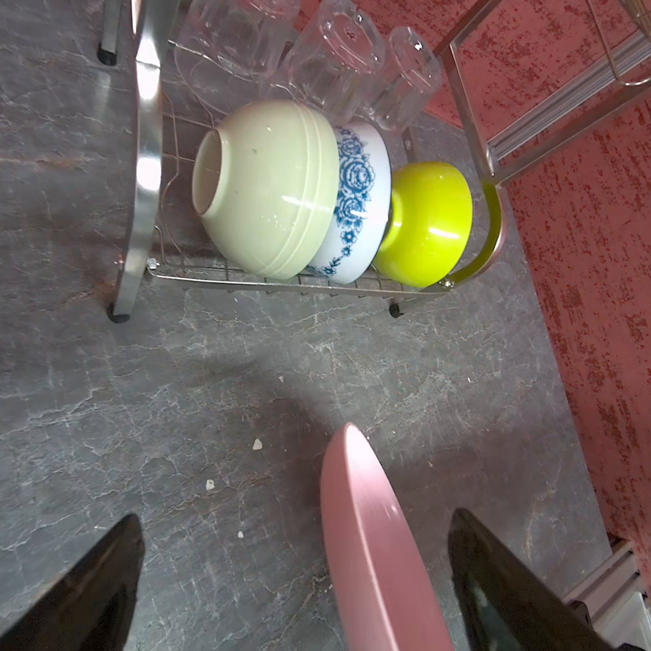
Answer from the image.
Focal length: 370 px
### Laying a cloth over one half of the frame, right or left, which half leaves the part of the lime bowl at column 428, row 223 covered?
Right.

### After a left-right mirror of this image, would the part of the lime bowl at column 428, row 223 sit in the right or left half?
Left.

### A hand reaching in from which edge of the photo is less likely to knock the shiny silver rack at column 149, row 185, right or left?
Right.

